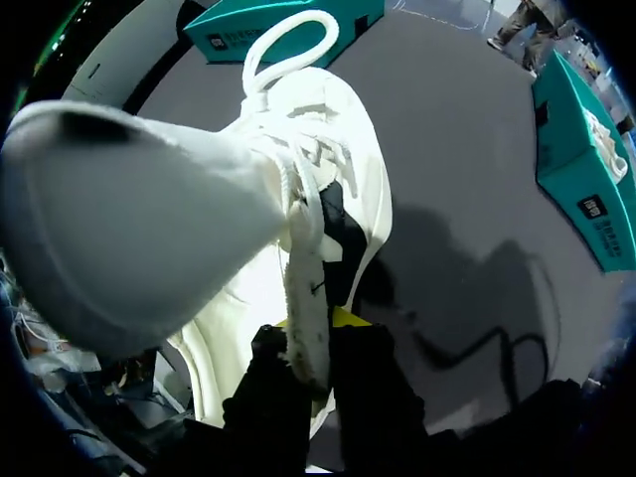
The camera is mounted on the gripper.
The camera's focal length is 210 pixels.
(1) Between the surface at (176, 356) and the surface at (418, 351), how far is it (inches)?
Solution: 15.8
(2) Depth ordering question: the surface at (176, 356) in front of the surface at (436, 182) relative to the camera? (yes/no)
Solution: no
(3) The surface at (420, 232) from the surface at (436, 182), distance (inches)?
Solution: 2.6
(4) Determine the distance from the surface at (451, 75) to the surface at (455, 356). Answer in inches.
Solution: 17.2
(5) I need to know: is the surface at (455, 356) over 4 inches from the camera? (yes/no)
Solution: yes
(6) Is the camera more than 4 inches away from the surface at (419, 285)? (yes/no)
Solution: yes
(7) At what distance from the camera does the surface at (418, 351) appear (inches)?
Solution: 8.0
